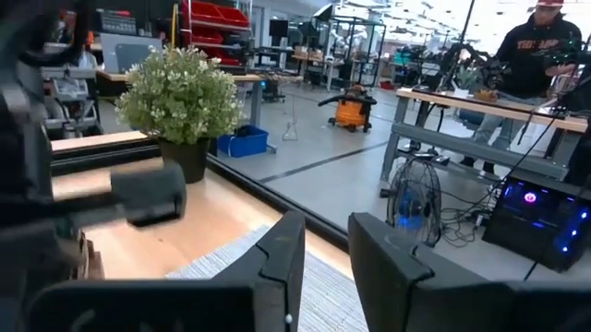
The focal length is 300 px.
How far do I shift left or right to line up with the potted plant @ (x=179, y=104) (centimeters)? Answer in JSON. Count left as positive.
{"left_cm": 17.5}

how far ahead along the gripper direction is the potted plant @ (x=179, y=104)
Answer in centimeters. Answer in JSON.
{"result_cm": 32.6}

